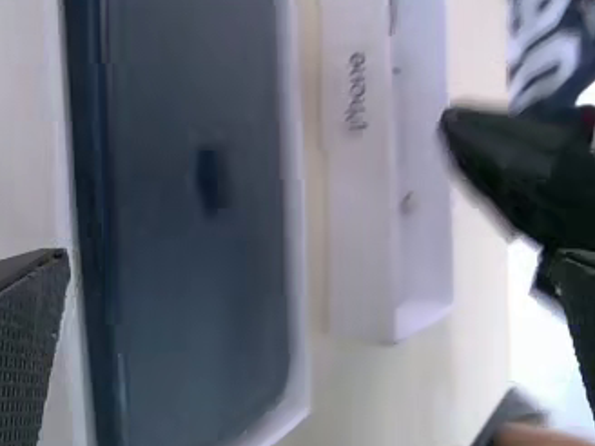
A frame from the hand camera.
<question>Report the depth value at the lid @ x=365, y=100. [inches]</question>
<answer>~11.0 inches</answer>
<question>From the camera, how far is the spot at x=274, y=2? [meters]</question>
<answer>~0.205 meters</answer>
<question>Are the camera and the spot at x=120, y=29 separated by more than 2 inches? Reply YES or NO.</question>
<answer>YES</answer>
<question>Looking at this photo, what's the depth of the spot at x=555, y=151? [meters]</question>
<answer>~0.212 meters</answer>
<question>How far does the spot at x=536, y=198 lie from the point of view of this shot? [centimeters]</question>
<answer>~21.4 centimeters</answer>
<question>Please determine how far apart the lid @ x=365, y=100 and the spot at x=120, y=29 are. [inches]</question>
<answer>~6.3 inches</answer>
